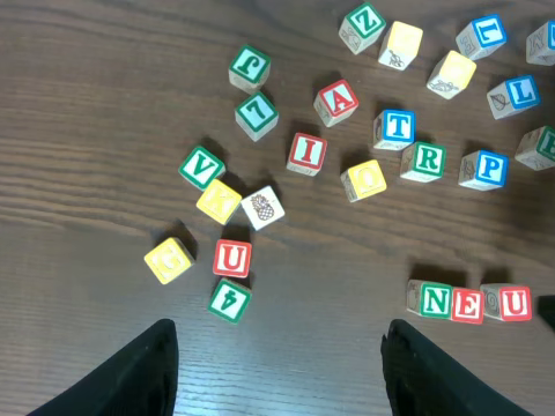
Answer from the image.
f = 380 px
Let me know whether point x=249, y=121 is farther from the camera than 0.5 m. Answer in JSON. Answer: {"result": false}
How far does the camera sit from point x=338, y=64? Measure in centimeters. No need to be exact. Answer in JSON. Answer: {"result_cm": 39}
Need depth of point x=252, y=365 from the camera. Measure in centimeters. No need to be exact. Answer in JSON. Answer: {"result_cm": 35}
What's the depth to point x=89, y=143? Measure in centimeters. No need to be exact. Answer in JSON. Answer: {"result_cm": 36}
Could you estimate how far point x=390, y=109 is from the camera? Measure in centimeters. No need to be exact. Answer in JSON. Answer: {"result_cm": 38}
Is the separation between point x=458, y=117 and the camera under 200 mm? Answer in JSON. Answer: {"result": false}
